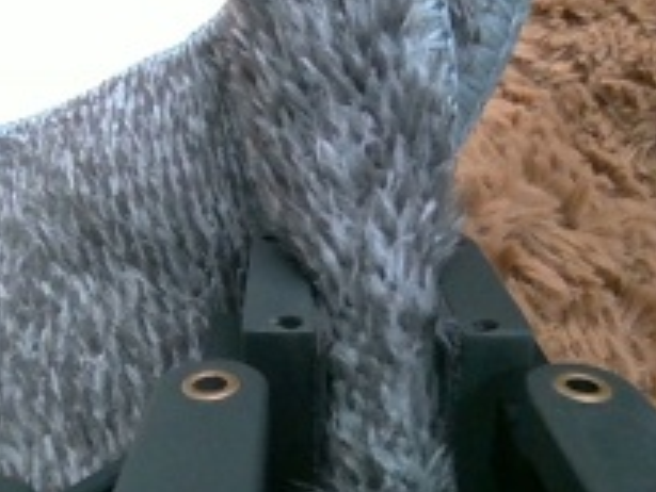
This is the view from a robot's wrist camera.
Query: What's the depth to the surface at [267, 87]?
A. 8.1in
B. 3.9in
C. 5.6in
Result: B. 3.9in
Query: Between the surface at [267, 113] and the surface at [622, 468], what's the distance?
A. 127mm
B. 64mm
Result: B. 64mm
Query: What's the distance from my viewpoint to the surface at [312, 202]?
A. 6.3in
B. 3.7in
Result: B. 3.7in
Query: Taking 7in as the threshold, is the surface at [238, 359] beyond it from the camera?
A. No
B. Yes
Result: A. No
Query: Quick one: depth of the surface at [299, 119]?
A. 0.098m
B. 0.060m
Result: A. 0.098m
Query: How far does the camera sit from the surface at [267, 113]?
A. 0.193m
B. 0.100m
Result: B. 0.100m
